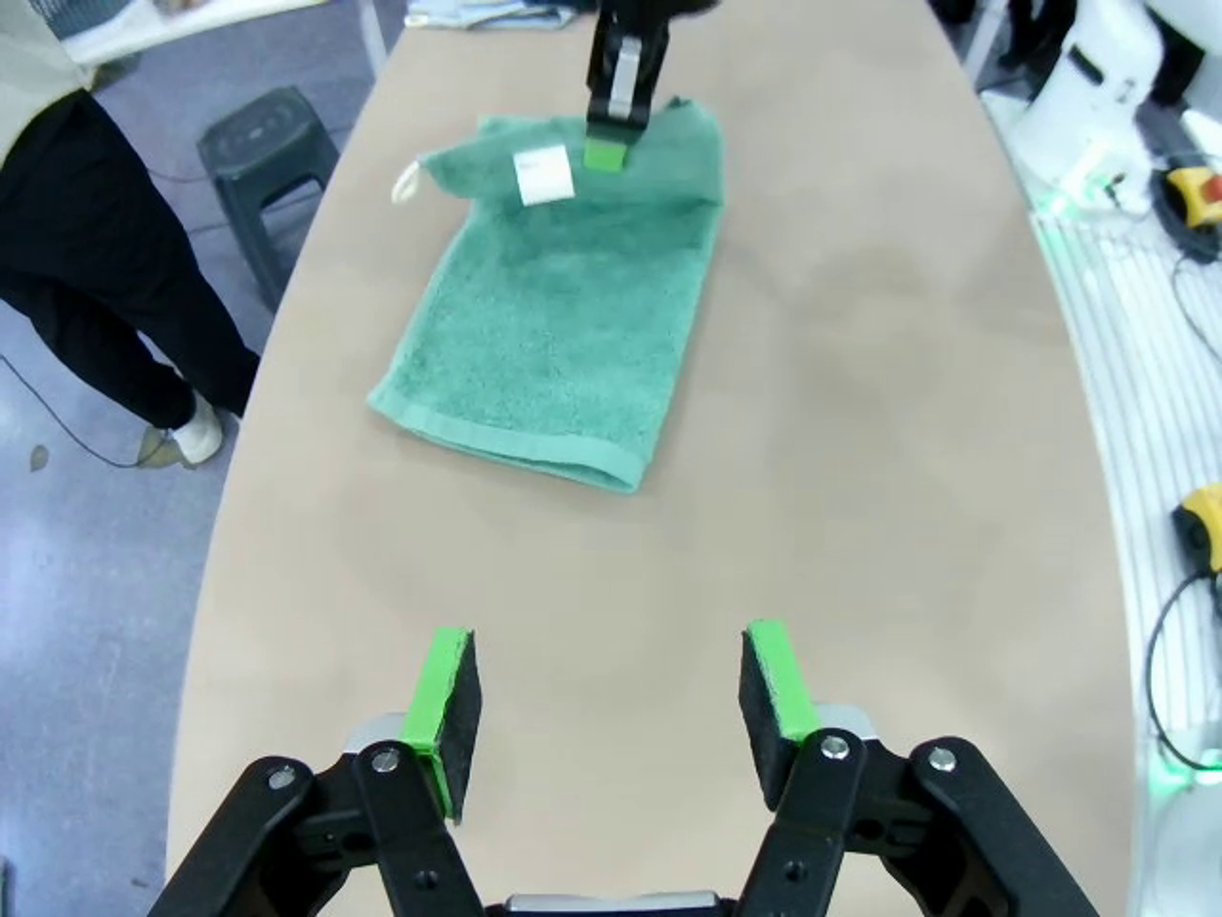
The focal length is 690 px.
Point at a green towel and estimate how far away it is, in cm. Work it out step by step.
Location: (541, 352)
Endpoints: (510, 462), (584, 128)
Span in pixels = √((584 - 510)² + (462 - 128)²) = 342 px
True span ≈ 20.0 cm
Distance = focal length · true span / span in pixels = 690 · 20.0 / 342 = 40.4 cm
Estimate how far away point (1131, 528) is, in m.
0.526
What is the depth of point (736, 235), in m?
0.476
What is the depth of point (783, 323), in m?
0.445
